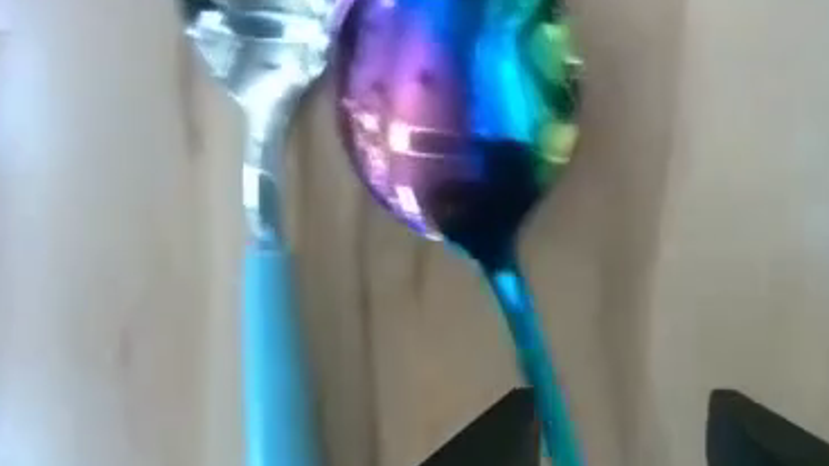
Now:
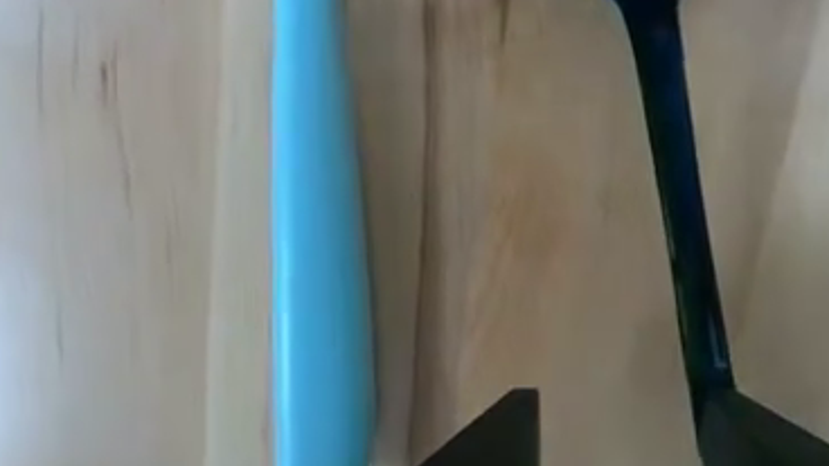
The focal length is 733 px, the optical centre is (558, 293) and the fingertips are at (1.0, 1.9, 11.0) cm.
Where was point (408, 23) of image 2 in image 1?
[347, 303]
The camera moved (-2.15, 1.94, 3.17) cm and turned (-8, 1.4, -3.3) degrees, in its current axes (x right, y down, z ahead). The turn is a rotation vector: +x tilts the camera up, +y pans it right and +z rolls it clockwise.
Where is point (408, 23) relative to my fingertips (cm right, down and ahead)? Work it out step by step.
Same point in image 1: (347, 303)
Lens distortion: small
Corrected for the turn = (347, 303) rotated by (8, -1.4, 3.3) degrees = (328, 187)
Shift in y = 187 - 23 = 164 px
Pixels from centre = 187 - 293 = -106 px
Depth = (focal length * move down - pixels from centre * move ahead) / shift = (733 * 1.94 - (-106) * 3.17) / 164 = (1422.02 - (-336.02)) / 164 = 1758.04 / 164 = 10.7 cm
Right of the camera = (x - centre x) * depth / focal length = (408 - 558) * 10.7 / 733 = -2.2 cm
Down from the camera = (y - centre y) * depth / focal length = (23 - 293) * 10.7 / 733 = -3.9 cm
Offset = (right, down, depth) - fingertips = (-2.2, -3.9, 10.7) - (1.0, 1.9, 11.0) = (-3.2, -5.8, -0.3) cm
Between the fingers? no
